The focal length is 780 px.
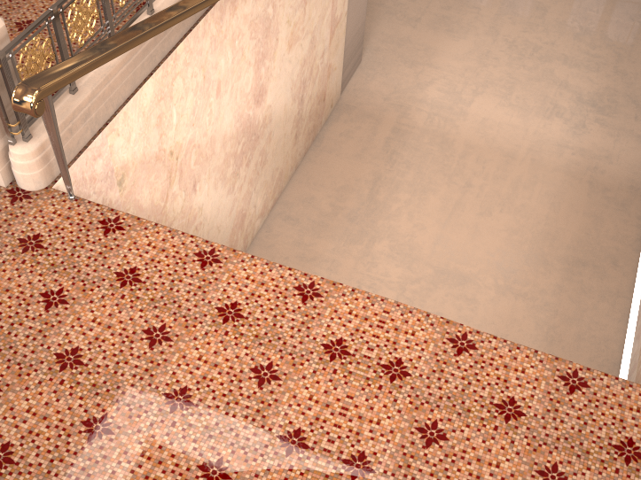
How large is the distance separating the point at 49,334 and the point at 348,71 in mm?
6871

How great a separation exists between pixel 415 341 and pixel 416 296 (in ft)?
13.2

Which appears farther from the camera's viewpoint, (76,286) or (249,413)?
(76,286)

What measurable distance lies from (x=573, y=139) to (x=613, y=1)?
342 centimetres

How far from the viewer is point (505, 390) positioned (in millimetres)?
3666

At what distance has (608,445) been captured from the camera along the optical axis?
3.49m

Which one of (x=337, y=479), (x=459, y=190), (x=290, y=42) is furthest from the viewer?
(x=459, y=190)

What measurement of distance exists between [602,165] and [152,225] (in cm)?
665

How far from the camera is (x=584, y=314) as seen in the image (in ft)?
25.5

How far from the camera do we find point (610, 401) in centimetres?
365

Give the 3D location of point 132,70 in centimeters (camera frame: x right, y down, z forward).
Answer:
(-115, -104, 494)

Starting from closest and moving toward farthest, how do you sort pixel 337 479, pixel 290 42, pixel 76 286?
pixel 337 479 → pixel 76 286 → pixel 290 42

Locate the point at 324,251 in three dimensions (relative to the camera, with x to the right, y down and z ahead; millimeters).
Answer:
(39, 129, 8163)

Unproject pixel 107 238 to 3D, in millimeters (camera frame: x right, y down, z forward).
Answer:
(-1122, -3, 4192)

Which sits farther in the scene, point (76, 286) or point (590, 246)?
point (590, 246)

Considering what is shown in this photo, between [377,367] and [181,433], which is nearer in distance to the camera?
[181,433]

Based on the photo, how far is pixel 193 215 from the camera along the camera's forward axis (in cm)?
649

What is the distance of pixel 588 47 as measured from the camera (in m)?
10.9

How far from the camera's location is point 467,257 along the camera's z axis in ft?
26.9

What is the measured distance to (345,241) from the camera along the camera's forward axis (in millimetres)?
8277

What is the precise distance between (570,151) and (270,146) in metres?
3.85

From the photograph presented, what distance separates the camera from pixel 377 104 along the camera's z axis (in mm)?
9840

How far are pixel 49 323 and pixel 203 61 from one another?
2.65 metres
